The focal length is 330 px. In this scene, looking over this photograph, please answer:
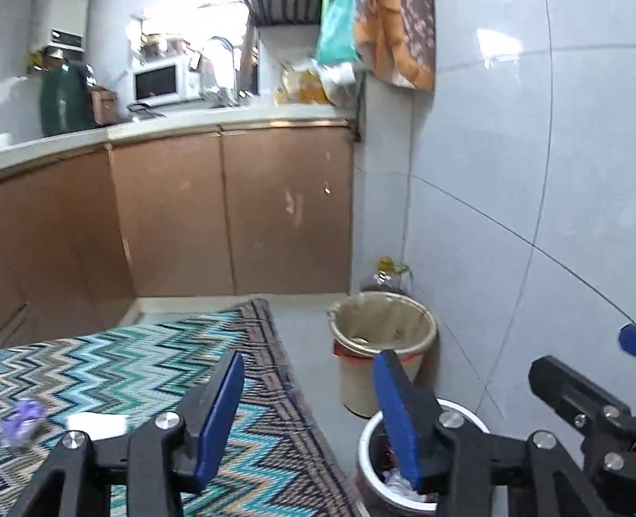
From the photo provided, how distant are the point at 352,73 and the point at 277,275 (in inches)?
30.85

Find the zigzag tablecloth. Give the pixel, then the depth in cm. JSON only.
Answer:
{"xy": [142, 382], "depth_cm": 35.0}

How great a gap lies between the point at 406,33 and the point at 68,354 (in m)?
0.98

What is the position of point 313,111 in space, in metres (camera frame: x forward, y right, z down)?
(1.017, -0.014, -0.488)

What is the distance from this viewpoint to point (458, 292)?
2.231 ft

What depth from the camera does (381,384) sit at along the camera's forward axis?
0.11m

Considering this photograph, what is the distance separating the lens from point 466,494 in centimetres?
5.1

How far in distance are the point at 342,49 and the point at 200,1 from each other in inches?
47.70

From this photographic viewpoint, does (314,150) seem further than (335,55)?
Yes

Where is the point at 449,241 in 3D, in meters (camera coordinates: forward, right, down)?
(0.722, 0.303, -0.041)

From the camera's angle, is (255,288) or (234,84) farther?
(234,84)

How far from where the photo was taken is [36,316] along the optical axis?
610 millimetres

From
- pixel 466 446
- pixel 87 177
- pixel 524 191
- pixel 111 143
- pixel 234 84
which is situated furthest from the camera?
pixel 234 84

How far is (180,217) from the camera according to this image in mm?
1130

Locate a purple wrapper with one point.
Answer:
(21, 419)

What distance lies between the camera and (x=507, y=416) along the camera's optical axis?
1.512 ft

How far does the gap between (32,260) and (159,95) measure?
112.3 centimetres

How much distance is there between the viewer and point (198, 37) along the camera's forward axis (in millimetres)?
1392

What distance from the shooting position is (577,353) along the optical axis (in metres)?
0.32
